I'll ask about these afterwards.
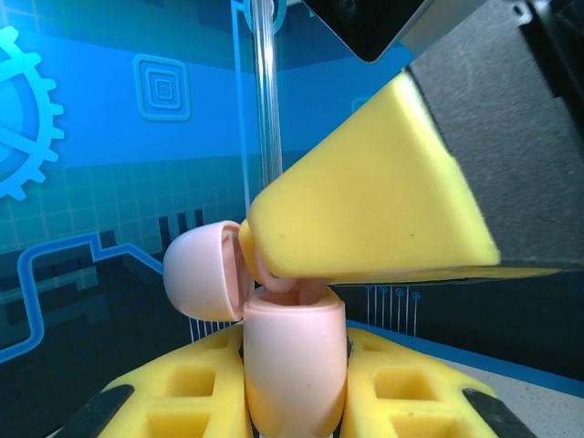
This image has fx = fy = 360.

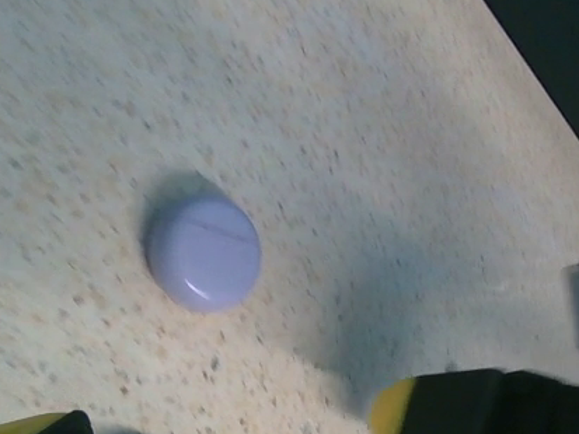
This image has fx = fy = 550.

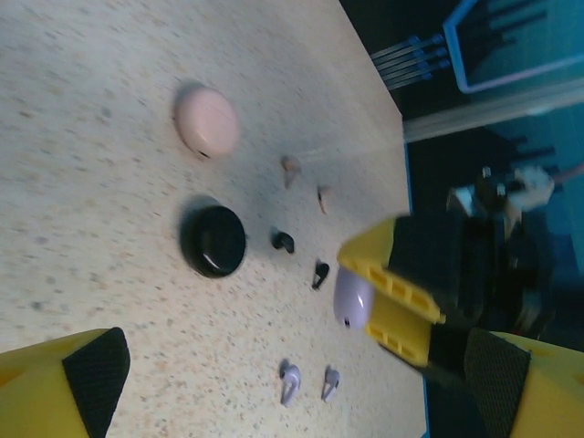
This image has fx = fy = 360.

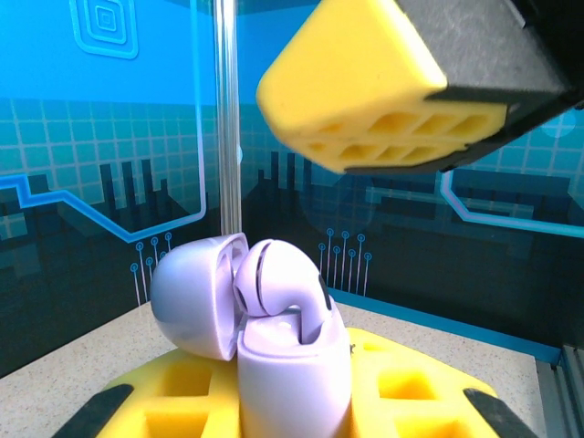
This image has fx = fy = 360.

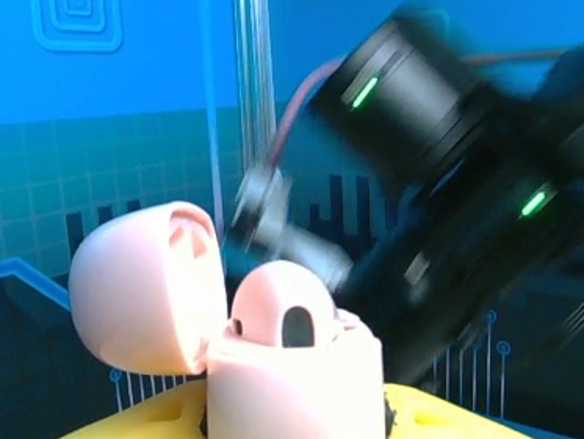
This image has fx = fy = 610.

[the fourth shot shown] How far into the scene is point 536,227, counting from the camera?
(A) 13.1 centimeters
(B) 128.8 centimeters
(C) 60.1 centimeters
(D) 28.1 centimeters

C

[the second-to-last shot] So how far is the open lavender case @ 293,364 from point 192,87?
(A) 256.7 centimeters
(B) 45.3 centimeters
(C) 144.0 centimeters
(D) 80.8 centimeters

D

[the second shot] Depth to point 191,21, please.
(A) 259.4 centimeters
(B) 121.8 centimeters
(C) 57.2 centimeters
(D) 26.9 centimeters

D

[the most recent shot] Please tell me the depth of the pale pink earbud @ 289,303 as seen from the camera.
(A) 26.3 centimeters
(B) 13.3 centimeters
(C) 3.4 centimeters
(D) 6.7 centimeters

D

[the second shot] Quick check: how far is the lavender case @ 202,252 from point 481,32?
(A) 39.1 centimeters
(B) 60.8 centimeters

A

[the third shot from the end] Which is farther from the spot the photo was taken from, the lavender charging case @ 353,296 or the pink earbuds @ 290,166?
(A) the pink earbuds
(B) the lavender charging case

A

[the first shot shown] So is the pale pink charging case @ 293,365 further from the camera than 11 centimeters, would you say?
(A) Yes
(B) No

B

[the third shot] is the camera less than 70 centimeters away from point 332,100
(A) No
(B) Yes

B

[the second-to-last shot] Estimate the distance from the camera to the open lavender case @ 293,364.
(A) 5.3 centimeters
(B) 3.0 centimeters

A

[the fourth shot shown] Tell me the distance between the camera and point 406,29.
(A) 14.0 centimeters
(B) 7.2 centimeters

B

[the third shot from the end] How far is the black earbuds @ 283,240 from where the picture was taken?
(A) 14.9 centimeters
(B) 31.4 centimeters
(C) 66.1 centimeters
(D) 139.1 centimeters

B

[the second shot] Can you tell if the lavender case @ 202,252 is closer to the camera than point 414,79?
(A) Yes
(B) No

A

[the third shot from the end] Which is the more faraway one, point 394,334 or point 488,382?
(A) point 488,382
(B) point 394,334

B

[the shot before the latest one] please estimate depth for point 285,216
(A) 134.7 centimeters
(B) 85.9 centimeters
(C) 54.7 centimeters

B

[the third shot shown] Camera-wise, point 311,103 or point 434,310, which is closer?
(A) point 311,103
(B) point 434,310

B

